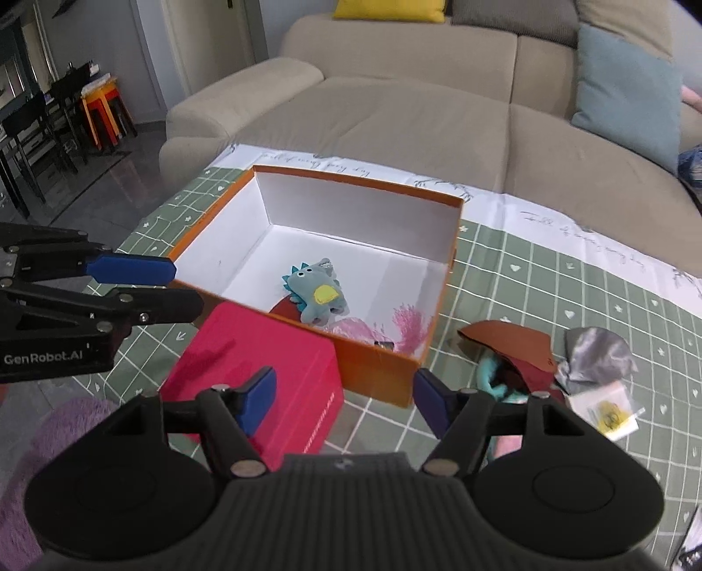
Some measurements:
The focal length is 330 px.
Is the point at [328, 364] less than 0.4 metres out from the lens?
Yes.
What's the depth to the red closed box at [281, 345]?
Roughly 0.244 metres.
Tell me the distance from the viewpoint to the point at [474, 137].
Roughly 0.657 metres.
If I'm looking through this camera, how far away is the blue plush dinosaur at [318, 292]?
Roughly 0.368 metres.
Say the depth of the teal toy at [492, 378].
Roughly 0.306 metres.
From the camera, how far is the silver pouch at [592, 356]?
Roughly 0.296 metres.
